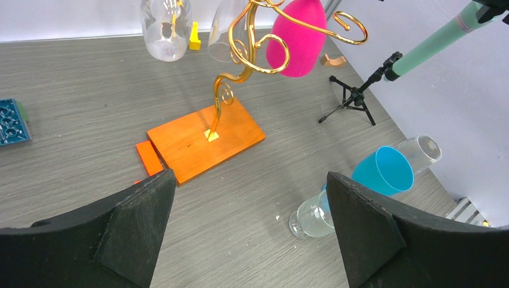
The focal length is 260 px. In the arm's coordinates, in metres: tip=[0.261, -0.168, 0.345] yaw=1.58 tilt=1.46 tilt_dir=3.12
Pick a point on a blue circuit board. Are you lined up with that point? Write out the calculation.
Blue circuit board: at (15, 134)
Where the gripper would land, going straight down: (184, 265)
Gap right in the image ≈ -0.280 m
Gap up in the image ≈ 0.161 m
Image right, in the arm's axes = (cos(yaw), sin(yaw)) = (cos(1.58), sin(1.58)) = (-0.009, 1.000)
Image up, in the arm's axes = (-sin(yaw), cos(yaw)) = (-1.000, -0.009)
Move = gap right × image right + gap up × image up = -0.280 × (-0.009, 1.000) + 0.161 × (-1.000, -0.009) = (-0.158, -0.281) m
Target = tip + move = (0.261, -0.168) + (-0.158, -0.281) = (0.103, -0.449) m
Distance to move = √((-0.158)² + (-0.281)²) = 0.322 m
Lined up (within 0.02 m)? 0.322 ≥ 0.02, so no
